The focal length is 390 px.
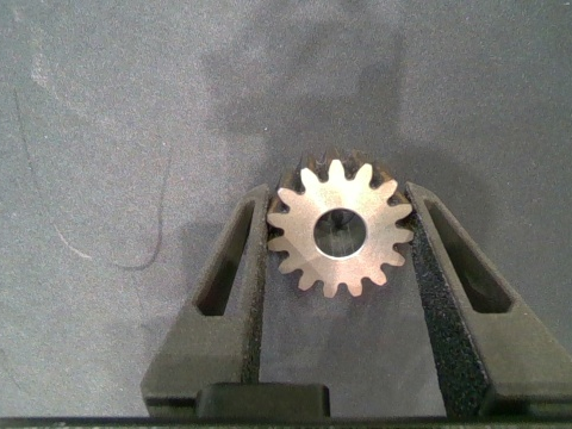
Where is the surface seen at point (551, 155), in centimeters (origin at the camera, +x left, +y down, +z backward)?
(-8.7, -1.9, -12.4)

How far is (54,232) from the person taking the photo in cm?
14.3

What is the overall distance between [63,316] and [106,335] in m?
0.018

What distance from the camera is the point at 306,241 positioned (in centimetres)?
10.7

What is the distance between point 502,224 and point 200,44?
0.117 meters

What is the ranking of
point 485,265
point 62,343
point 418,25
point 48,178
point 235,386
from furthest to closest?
point 62,343 > point 48,178 > point 418,25 > point 485,265 > point 235,386

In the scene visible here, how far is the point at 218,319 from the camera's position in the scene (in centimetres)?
7.4

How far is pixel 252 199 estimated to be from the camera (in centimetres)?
11.3

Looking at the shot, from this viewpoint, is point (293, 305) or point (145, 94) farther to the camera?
point (293, 305)

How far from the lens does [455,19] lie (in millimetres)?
112

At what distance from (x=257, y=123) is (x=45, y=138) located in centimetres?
7.1

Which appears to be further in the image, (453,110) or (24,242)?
(24,242)

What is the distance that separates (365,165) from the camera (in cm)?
10.1

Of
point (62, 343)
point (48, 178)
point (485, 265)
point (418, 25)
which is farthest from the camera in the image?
point (62, 343)

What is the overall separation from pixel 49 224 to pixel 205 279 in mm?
89

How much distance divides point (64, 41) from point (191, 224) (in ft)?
0.226

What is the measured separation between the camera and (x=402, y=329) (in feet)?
0.489

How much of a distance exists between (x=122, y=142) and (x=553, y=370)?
130 millimetres

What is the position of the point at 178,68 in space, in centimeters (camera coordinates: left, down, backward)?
(3.3, -4.5, -12.1)

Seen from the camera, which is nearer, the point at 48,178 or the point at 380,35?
the point at 380,35

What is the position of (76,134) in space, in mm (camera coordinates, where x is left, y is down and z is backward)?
(69, -27, -130)

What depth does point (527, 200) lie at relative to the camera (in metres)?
0.129

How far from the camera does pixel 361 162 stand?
107 millimetres
